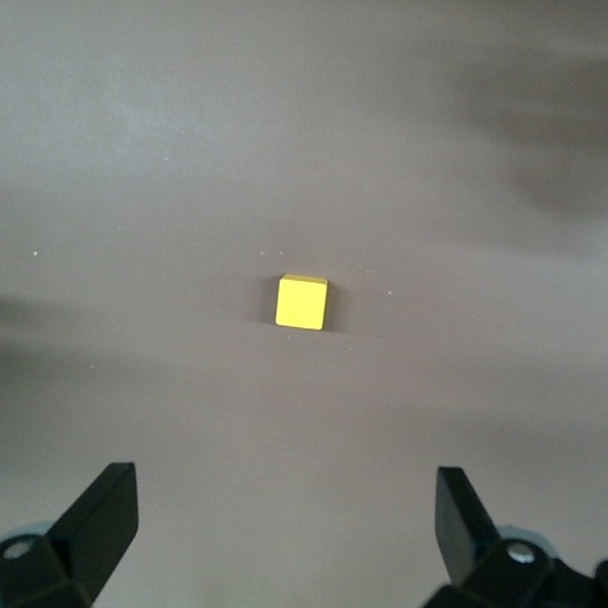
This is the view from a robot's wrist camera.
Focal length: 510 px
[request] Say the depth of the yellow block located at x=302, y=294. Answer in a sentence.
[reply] The yellow block located at x=302, y=294 appears at a camera distance of 0.539 meters.
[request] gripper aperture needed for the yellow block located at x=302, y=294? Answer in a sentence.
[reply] The yellow block located at x=302, y=294 is approximately 0.049 meters in width.
